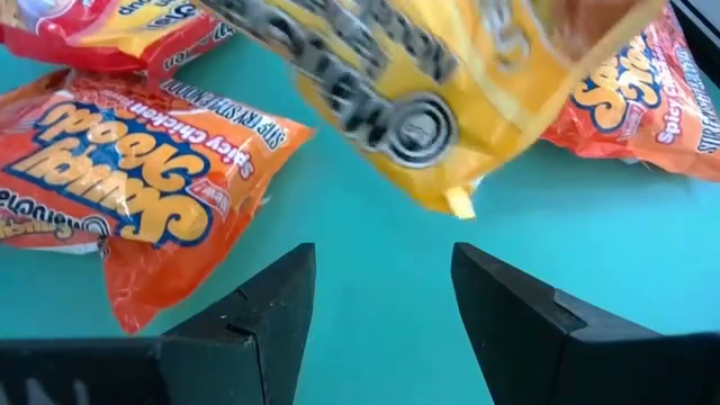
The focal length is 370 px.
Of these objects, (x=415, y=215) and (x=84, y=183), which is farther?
(x=415, y=215)

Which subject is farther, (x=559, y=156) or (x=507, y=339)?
(x=559, y=156)

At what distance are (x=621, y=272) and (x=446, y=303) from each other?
0.099 m

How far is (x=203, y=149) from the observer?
0.510 feet

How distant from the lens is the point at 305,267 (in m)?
0.090

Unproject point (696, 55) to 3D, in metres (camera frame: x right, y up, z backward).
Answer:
(0.246, 0.108, -0.265)

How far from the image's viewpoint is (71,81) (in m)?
0.167

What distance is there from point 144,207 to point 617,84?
23.9 centimetres

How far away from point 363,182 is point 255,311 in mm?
142

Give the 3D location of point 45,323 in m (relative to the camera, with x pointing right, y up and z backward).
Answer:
(-0.139, -0.053, -0.161)

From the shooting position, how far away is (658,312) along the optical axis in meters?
0.186

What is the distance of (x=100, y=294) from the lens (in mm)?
168

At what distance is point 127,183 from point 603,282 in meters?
0.227

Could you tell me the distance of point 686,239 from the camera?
0.206 metres

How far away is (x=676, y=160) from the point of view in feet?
0.682

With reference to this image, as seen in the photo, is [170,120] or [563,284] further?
[563,284]

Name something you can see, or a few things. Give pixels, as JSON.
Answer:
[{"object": "yellow packet", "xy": [451, 91]}]

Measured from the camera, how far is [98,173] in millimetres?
139
